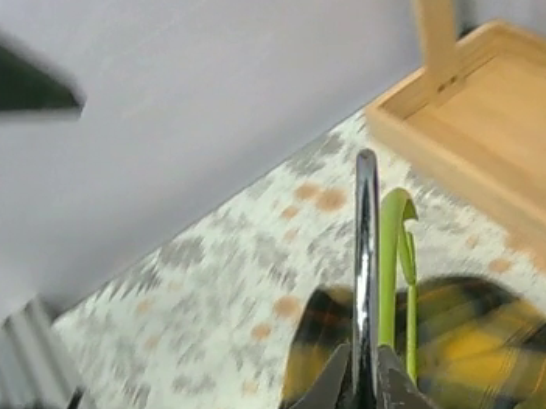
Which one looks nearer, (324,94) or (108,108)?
(108,108)

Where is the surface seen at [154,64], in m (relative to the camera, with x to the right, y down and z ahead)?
(-0.133, -0.160, 0.757)

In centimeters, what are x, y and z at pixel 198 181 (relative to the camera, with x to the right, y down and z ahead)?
(-9.8, -3.0, 86.2)

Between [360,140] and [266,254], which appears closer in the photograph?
[266,254]

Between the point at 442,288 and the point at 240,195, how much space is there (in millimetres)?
362

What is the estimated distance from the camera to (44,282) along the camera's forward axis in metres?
0.819

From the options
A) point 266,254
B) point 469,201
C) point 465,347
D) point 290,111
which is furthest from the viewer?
point 290,111

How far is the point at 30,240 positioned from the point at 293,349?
14.92 inches

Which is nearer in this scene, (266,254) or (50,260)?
(266,254)

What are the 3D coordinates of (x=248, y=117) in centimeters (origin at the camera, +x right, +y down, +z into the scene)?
(-3.0, -11.5, 85.4)

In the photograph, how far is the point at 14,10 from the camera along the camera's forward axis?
662 mm

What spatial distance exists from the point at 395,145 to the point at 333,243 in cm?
15.5

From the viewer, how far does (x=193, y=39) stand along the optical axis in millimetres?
766

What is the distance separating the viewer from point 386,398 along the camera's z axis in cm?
10.0

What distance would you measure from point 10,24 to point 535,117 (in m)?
0.589

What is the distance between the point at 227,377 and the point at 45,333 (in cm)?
26.6

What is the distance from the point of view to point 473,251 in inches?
25.06

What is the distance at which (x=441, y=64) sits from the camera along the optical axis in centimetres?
78.5

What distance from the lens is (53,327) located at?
77.7cm

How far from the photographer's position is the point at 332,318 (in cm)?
59.3

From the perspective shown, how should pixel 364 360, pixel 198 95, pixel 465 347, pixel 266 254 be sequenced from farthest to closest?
pixel 198 95 > pixel 266 254 > pixel 465 347 > pixel 364 360

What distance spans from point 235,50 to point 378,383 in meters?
0.727

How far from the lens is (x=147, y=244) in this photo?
0.870 meters
